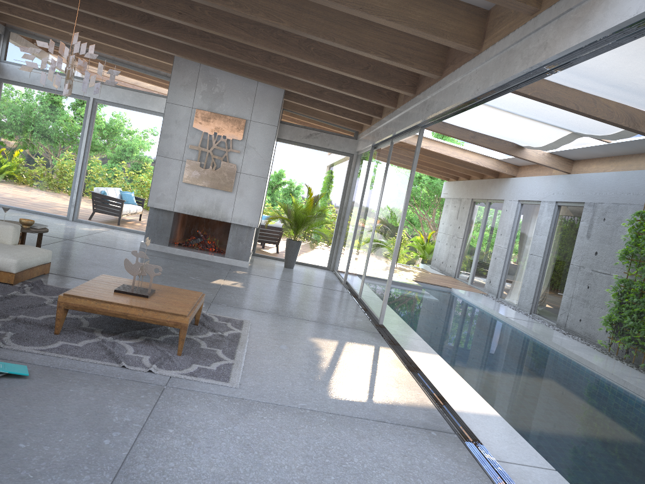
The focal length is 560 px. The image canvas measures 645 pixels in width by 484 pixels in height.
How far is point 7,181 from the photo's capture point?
1199cm

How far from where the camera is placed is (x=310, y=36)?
20.3 ft

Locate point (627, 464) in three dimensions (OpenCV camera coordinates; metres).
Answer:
(2.42, 1.76, 4.43)

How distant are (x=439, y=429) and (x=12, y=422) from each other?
2835 millimetres

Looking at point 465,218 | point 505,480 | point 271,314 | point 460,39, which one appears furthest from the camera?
point 465,218

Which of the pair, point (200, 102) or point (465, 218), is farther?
point (465, 218)

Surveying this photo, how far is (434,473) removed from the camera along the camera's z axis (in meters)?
3.42

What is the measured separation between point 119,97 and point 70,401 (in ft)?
32.6

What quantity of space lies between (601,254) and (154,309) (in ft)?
27.2

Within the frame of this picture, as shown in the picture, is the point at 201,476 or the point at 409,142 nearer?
the point at 201,476

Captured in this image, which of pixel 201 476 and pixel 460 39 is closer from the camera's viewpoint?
pixel 201 476

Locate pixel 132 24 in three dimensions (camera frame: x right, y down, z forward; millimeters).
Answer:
(-2789, -3196, 8202)

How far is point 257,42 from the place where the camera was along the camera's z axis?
7.25 m

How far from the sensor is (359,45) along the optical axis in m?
6.21

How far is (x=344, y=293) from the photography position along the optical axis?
9.80 metres

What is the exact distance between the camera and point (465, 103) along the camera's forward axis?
18.2 ft

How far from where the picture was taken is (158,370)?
4180 millimetres

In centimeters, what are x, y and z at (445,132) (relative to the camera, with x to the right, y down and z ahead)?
(251, -222, 1137)

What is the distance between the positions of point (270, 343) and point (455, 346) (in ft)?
9.98

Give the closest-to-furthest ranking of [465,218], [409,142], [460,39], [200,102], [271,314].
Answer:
[460,39]
[271,314]
[409,142]
[200,102]
[465,218]

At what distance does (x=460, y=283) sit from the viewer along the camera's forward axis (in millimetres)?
15627

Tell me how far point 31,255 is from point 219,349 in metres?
2.65

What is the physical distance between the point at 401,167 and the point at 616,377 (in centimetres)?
406
